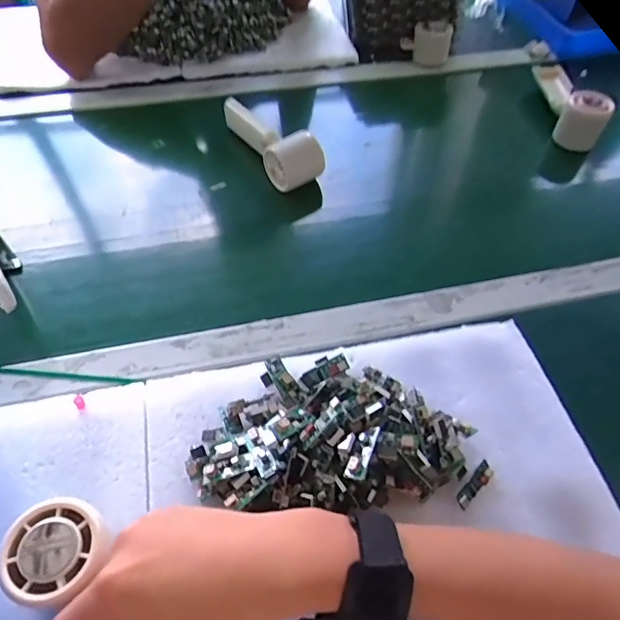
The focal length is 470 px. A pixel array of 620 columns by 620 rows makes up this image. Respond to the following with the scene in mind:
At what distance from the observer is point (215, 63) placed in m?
0.72

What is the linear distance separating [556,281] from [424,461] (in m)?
0.28

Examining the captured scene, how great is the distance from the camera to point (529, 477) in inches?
14.06

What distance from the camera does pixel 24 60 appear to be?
0.84m

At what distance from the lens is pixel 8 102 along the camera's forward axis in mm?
701

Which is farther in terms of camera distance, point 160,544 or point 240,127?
point 240,127

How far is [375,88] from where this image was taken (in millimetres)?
855

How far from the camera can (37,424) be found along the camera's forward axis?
0.36m

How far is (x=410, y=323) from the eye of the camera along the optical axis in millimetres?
461

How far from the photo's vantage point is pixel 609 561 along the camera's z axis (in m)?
0.28

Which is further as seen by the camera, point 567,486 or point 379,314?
point 379,314

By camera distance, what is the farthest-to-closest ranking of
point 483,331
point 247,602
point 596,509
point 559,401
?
point 483,331
point 559,401
point 596,509
point 247,602

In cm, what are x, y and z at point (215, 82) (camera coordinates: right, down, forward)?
(-15.0, -35.9, 75.1)

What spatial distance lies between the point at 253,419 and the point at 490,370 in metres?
0.21

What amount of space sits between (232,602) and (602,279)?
1.569 ft

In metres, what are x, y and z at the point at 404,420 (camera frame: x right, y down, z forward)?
(0.069, 0.080, 0.343)

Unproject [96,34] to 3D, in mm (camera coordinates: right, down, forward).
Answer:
(-293, -378, 652)

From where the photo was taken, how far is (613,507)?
345 millimetres

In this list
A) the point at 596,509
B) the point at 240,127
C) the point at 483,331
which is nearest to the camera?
the point at 596,509

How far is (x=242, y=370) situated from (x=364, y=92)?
2.236 ft

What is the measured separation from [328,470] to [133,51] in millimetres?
691

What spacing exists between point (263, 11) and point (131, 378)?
25.28 inches
